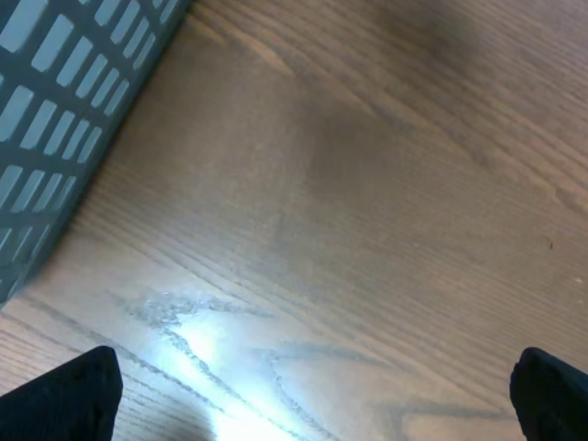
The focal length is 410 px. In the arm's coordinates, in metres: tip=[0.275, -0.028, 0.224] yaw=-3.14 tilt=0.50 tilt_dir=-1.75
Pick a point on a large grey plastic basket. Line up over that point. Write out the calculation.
Large grey plastic basket: at (28, 65)
Going straight down, the gripper lands at: (283, 276)
Offset right in the image ≈ -0.116 m
Offset up in the image ≈ 0.104 m
Image right, in the arm's axes = (cos(yaw), sin(yaw)) = (cos(-3.14), sin(-3.14)) = (-1.000, -0.002)
Image up, in the arm's axes = (-sin(yaw), cos(yaw)) = (0.002, -1.000)
Move = offset right · image right + offset up · image up = -0.116 · (-1.000, -0.002) + 0.104 · (0.002, -1.000) = (0.116, -0.104) m
Goal = tip + move = (0.275, -0.028) + (0.116, -0.104) = (0.391, -0.132) m
Length of the move = √(0.116² + (-0.104)²) = 0.156 m
Already lined up (within 0.02 m)? 0.156 ≥ 0.02, so no
